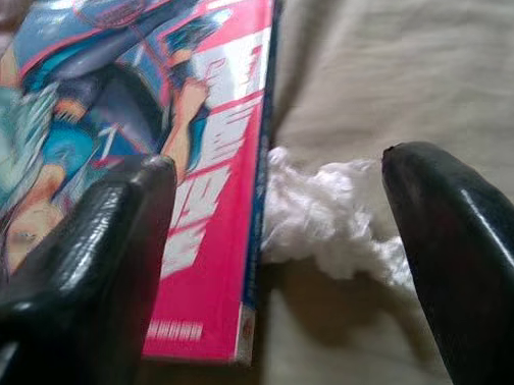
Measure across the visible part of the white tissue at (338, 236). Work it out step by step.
Real size ≈ 4.7 cm
Opposite edges: (333, 277), (349, 162)
Apparent size = √((349 − 333)² + (277 − 162)²) = 116 px
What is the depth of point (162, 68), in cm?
21.6
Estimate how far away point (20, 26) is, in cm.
24.3
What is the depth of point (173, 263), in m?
0.154
